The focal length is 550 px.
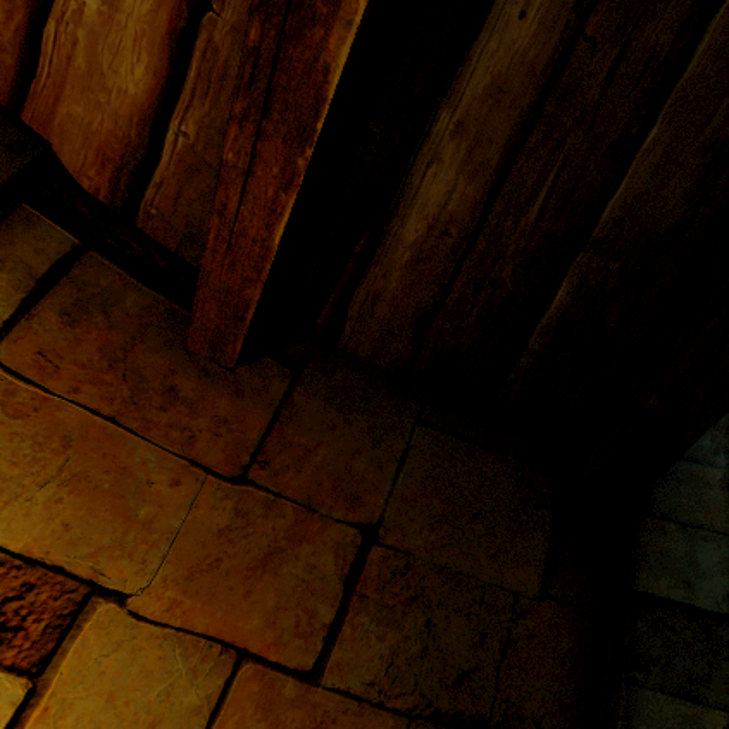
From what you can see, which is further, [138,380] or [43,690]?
[138,380]

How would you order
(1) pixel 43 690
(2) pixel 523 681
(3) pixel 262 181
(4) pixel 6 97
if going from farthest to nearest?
1. (4) pixel 6 97
2. (2) pixel 523 681
3. (1) pixel 43 690
4. (3) pixel 262 181

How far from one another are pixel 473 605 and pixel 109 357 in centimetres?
189

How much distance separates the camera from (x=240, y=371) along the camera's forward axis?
8.91 feet

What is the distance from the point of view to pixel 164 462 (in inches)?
94.5

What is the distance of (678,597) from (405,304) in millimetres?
1756

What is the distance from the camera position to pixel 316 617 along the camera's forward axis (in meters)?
2.24

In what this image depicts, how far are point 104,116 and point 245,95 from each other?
110 cm

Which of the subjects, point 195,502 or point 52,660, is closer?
point 52,660

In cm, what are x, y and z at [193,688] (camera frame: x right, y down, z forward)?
(-61, 119, 203)

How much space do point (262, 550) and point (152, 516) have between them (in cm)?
45

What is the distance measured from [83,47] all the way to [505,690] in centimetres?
288

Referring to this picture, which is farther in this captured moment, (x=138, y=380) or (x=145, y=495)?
(x=138, y=380)

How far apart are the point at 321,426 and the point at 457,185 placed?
1.31m

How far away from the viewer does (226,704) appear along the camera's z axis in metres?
2.03

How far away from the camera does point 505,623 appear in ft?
7.51

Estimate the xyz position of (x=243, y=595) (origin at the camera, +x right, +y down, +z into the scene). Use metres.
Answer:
(-0.47, 0.93, 2.23)

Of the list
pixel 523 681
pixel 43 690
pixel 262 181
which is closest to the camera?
pixel 262 181

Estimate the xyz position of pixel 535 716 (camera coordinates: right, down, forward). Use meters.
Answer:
(0.69, 1.42, 2.07)

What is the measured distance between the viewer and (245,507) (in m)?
2.41

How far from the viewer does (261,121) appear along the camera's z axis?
5.11 feet

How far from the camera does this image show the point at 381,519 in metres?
2.51

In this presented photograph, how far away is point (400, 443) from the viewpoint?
2.74 metres
